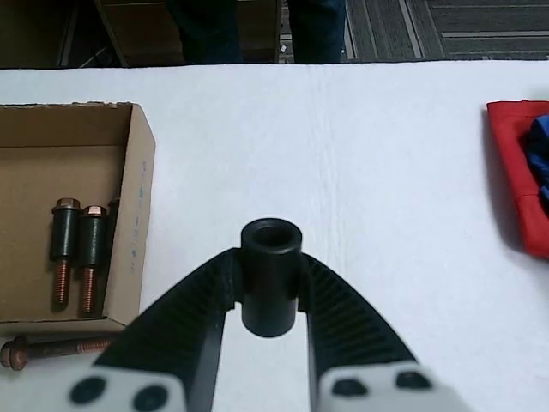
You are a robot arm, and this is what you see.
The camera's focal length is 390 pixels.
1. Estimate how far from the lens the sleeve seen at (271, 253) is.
The sleeve seen at (271, 253) sits about 12.3 centimetres away.
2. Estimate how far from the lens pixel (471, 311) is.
Pixel (471, 311) sits about 28.0 centimetres away.
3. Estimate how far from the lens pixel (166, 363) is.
Pixel (166, 363) sits about 8.4 centimetres away.
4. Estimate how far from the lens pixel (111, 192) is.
Pixel (111, 192) sits about 31.3 centimetres away.
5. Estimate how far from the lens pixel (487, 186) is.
Pixel (487, 186) sits about 32.5 centimetres away.
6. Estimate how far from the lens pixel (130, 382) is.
Pixel (130, 382) sits about 7.6 centimetres away.
